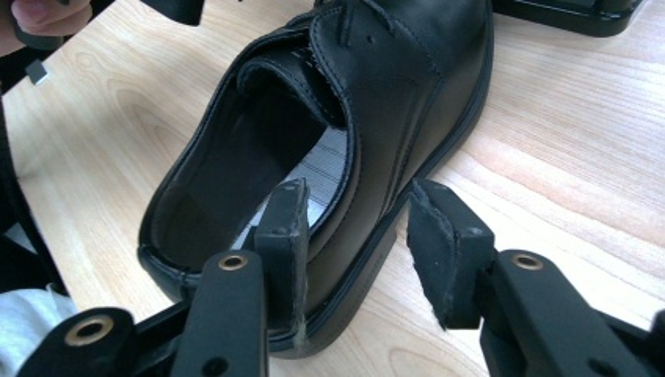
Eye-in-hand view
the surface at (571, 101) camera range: 19.6 cm
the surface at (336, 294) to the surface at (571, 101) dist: 17.5 cm
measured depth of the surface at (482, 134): 20.3 cm
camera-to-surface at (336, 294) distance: 14.9 cm
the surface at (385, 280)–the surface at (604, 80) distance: 17.2 cm
